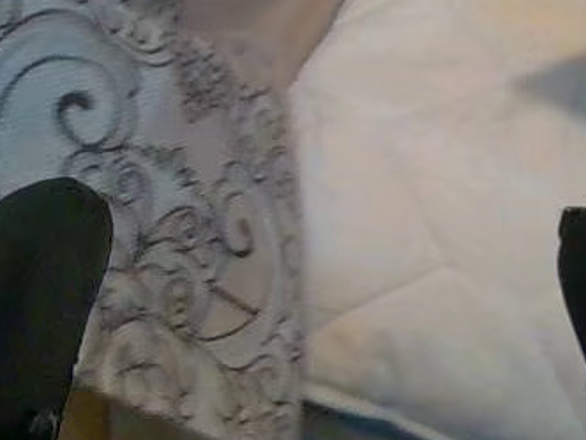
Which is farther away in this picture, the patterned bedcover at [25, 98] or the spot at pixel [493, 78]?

It's the spot at pixel [493, 78].

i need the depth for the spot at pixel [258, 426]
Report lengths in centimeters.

It's roughly 26.7 cm from the lens.

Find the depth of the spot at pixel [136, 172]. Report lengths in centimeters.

About 22.9 cm from the camera.

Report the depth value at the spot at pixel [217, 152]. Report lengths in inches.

Somewhere near 10.5 in.

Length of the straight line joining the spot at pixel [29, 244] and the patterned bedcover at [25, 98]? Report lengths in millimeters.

Roughly 142 mm in a straight line.

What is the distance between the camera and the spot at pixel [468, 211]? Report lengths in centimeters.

Its depth is about 36.2 cm.

